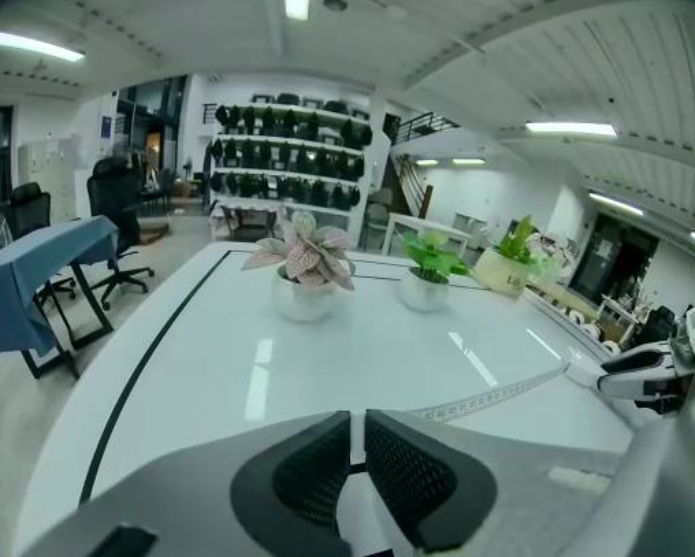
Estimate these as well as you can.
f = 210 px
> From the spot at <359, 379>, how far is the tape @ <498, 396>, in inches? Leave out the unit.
5.0
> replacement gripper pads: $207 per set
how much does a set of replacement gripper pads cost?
$207
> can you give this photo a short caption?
a robot gripper reaches over a glossy white table with potted plants in a bright, open indoor space.
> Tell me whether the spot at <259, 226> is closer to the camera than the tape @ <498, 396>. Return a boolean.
false
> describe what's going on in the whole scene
a wide-angle view looks past two dark gripper fingers onto a shiny pale table with a few potted plants along its far side. behind it there are shelves full of dark items, office chairs, a table with a blue cloth and a staircase. long bright lights hang from the white ceiling.
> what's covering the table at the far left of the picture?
a blue cloth
